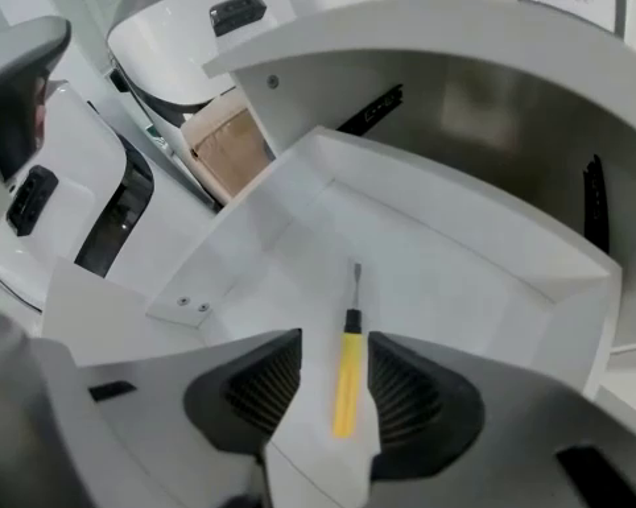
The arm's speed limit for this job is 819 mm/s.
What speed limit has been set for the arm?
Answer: The arm's speed limit is 819 mm/s.
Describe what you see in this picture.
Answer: A gripper with two black ribbed fingertips is over an open white drawer holding a yellow-handled tool, with white equipment and a brown box in the background.
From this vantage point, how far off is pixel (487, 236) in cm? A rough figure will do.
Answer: 15 cm
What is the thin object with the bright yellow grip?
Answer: A screwdriver.
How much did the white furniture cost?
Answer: The photo doesn't show what it cost, so I can't tell.
